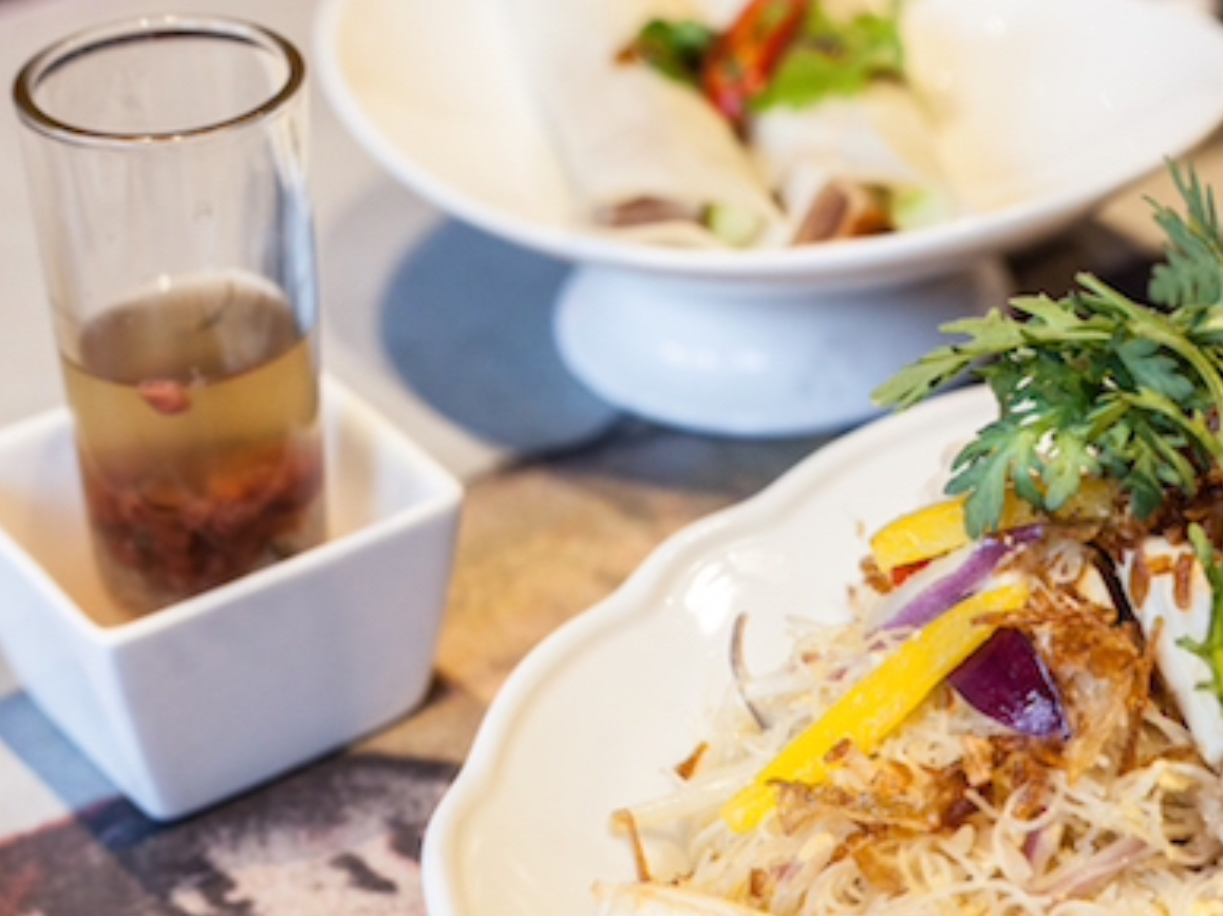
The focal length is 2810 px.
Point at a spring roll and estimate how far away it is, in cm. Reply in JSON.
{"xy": [616, 96], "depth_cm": 64.1}
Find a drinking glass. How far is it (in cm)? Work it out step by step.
Location: (179, 296)
Edges: (153, 17), (210, 587)
Apparent size = sqrt((210 - 153)^2 + (587 - 17)^2) = 573 px
True size ≈ 10.4 cm
Distance from the camera = focal length * true size / apparent size = 2810 * 10.4 / 573 = 51.0 cm
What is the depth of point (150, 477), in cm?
51.0
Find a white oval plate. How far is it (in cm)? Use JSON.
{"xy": [967, 39], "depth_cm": 68.8}
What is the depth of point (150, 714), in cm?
49.3
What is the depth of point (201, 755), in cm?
50.7
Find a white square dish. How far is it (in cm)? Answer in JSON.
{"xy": [220, 641], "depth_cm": 49.4}
